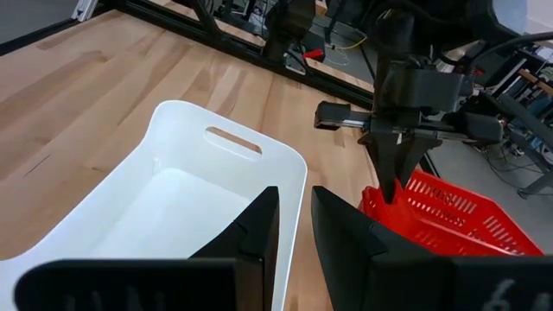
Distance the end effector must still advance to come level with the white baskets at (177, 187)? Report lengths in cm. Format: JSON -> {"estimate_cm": 16.2}
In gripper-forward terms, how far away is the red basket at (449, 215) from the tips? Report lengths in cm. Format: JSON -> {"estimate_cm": 21.5}
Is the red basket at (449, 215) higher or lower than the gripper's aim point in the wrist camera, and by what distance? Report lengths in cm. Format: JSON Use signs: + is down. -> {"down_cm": 14.3}
